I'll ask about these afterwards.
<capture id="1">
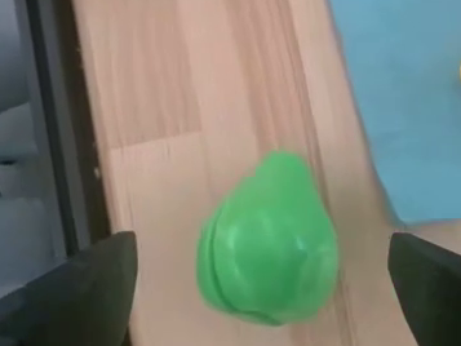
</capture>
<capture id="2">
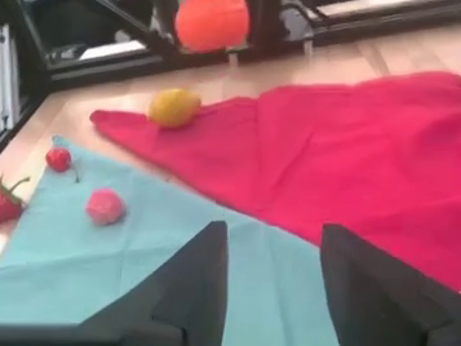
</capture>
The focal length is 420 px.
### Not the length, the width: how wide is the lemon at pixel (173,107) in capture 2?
5.4cm, roughly.

